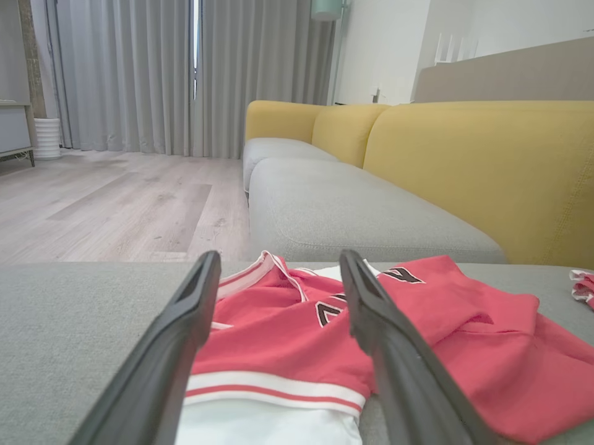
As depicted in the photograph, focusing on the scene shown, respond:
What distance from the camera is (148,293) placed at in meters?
0.329

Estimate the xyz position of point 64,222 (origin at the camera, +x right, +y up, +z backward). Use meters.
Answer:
(-1.105, 0.003, -1.359)

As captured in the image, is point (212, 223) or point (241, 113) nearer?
point (212, 223)

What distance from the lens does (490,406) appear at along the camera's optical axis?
0.209 metres

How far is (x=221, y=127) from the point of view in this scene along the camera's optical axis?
3.455 metres

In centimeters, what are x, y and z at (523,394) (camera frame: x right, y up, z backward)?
(17.2, -13.1, -22.6)

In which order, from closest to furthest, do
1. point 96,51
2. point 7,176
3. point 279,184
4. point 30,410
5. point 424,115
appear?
point 30,410
point 279,184
point 424,115
point 7,176
point 96,51

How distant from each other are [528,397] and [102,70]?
398.7cm

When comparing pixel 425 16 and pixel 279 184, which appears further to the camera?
pixel 425 16

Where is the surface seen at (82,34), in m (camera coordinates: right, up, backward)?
(-2.161, 1.907, -2.924)

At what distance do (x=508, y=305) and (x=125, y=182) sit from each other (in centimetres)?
235.0

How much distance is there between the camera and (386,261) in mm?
652

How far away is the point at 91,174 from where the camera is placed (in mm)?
2258

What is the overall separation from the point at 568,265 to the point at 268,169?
3.269 feet

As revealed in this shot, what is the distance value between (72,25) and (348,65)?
9.062 feet

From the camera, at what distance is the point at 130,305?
0.305 metres

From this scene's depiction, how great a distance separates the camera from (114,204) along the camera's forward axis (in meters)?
1.668

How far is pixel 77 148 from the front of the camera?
3.230 metres

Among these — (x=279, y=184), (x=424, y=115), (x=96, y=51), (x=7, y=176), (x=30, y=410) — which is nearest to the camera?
(x=30, y=410)

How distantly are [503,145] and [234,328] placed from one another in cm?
88.3

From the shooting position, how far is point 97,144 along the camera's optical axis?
324.6 cm

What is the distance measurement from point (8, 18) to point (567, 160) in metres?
3.743

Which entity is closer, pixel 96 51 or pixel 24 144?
pixel 24 144
